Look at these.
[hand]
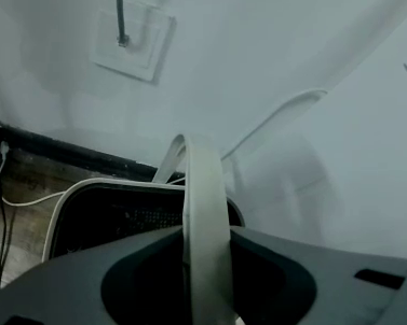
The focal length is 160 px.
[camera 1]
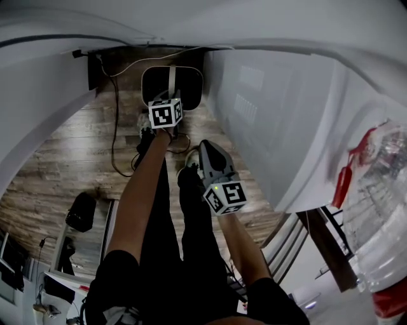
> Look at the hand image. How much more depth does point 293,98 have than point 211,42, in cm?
By about 6.4 cm.
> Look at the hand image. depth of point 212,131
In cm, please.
That's 28.6 cm.
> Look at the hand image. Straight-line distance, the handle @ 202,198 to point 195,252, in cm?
Approximately 3.0 cm.
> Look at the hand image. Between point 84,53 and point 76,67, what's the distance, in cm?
2.8 cm or so.
